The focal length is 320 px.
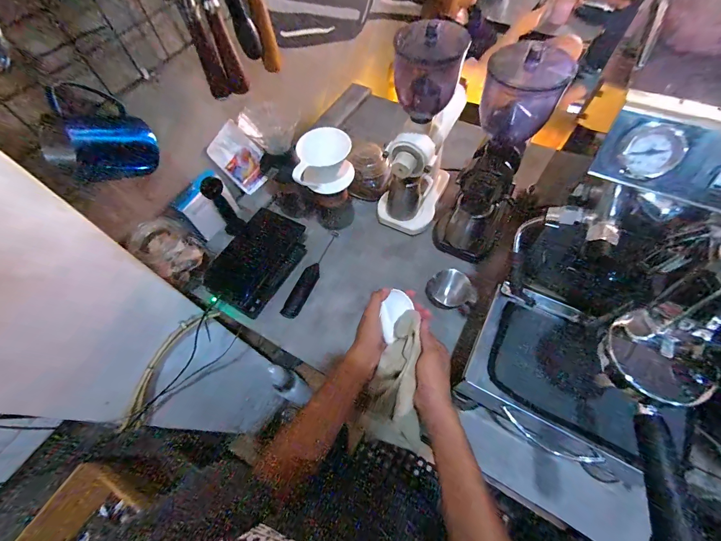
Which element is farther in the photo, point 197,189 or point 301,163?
point 197,189

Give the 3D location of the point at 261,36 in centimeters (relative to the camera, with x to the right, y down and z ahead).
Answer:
(-17.5, -41.5, 56.3)

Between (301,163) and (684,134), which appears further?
(301,163)

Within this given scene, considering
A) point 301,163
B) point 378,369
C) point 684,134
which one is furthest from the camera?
point 301,163

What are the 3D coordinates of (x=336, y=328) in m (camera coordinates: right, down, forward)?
(-0.049, 0.118, 0.642)

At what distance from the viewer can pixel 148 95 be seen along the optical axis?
21.35 inches

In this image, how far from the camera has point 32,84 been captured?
0.401 meters

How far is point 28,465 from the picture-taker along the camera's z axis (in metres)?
0.601

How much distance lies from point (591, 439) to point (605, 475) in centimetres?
19.5

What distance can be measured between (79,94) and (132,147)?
0.302 ft

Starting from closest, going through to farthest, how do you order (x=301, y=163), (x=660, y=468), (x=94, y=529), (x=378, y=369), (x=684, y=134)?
1. (x=684, y=134)
2. (x=660, y=468)
3. (x=378, y=369)
4. (x=301, y=163)
5. (x=94, y=529)

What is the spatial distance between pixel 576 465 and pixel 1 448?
96.9 cm

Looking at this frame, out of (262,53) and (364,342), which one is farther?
(262,53)

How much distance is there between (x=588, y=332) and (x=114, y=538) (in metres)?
0.921

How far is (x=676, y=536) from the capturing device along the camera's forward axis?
0.463 metres

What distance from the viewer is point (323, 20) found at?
819mm

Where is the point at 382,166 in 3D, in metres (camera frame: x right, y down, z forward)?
(0.050, -0.232, 0.708)

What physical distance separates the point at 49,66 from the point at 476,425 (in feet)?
2.695

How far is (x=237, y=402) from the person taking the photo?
89.3cm

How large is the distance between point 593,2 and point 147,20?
1896 millimetres

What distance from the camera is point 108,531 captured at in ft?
2.049

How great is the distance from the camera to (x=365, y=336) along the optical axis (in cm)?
51.5

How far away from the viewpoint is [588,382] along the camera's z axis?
1.231 ft
